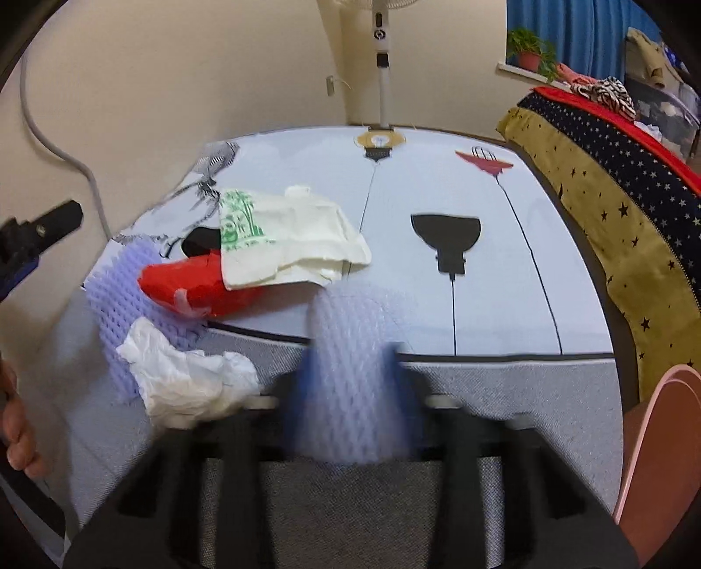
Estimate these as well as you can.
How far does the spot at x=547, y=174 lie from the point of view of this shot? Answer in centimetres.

That's 50.1 cm.

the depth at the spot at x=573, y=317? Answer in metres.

About 0.129 m from the camera.

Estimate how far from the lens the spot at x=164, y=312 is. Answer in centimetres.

The camera is 14.7 cm from the spot at x=164, y=312.

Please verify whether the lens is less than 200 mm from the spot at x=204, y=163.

No

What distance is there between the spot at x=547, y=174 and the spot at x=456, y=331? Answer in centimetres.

It comes to 65.2 cm.

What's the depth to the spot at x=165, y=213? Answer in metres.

Roughly 0.249 m.

